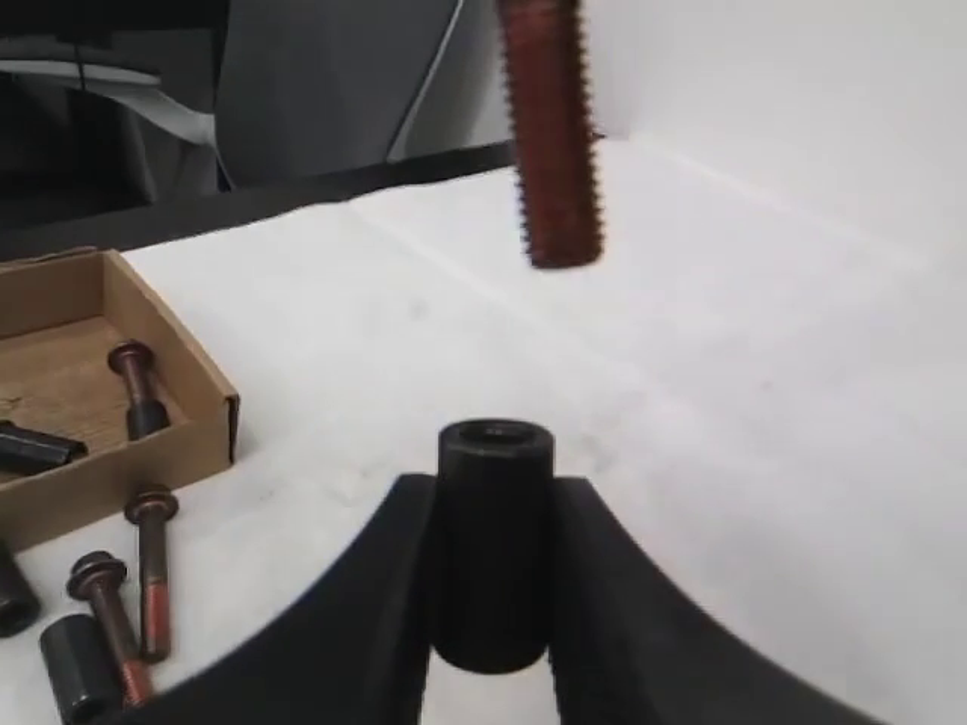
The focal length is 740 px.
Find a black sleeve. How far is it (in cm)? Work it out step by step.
Pixel: (494, 567)
Edges: (491, 419), (491, 674)
Size in the image = 674 - 419 = 255 px
Physical size: about 3.6 cm
Depth = focal length * physical size / size in the image = 740 * 3.6 / 255 = 10.4 cm
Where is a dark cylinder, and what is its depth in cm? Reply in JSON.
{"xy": [33, 447], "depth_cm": 31.7}
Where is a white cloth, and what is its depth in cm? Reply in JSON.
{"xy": [756, 393], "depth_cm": 46.0}
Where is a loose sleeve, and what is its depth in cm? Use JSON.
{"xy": [76, 668], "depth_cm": 24.4}
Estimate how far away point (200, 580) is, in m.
0.29
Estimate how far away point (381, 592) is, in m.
0.08
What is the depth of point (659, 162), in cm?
80.2
